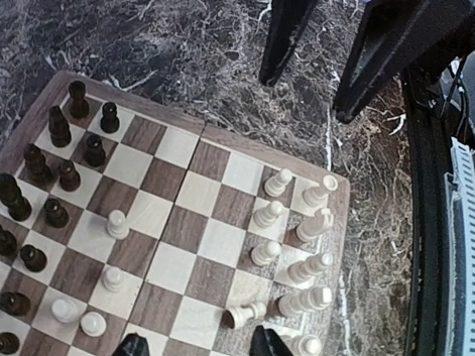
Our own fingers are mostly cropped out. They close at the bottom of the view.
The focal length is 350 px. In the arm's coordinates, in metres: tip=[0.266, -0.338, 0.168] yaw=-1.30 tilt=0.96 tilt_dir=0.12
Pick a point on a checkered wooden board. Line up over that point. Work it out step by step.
Checkered wooden board: pixel (187, 179)
Where the gripper would land: (159, 345)
Error right in the picture: about 0.018 m
Error up in the picture: about 0.123 m
Picture right, in the arm's axes = (cos(yaw), sin(yaw)) = (cos(-1.30), sin(-1.30)) = (0.267, -0.964)
Picture up, in the arm's axes = (-sin(yaw), cos(yaw)) = (0.964, 0.267)
Move = error right * picture right + error up * picture up = 0.018 * (0.267, -0.964) + 0.123 * (0.964, 0.267) = (0.123, 0.015) m
New position = tip + move = (0.266, -0.338) + (0.123, 0.015) = (0.389, -0.323) m
Length of the move = sqrt(0.123^2 + 0.015^2) = 0.124 m
Already lined up (within 0.02 m)? 0.124 >= 0.02, so no
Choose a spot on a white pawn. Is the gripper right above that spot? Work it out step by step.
White pawn: pixel (276, 184)
Where the gripper would land: (159, 345)
Error right in the picture: about 0.086 m
Error up in the picture: about 0.117 m
Picture right, in the arm's axes = (cos(yaw), sin(yaw)) = (cos(-1.30), sin(-1.30)) = (0.267, -0.964)
Picture up, in the arm's axes = (-sin(yaw), cos(yaw)) = (0.964, 0.267)
Move = error right * picture right + error up * picture up = 0.086 * (0.267, -0.964) + 0.117 * (0.964, 0.267) = (0.136, -0.052) m
New position = tip + move = (0.266, -0.338) + (0.136, -0.052) = (0.402, -0.390) m
Length of the move = sqrt(0.136^2 + (-0.052)^2) = 0.146 m
Lined up (within 0.02 m)? 0.146 >= 0.02, so no
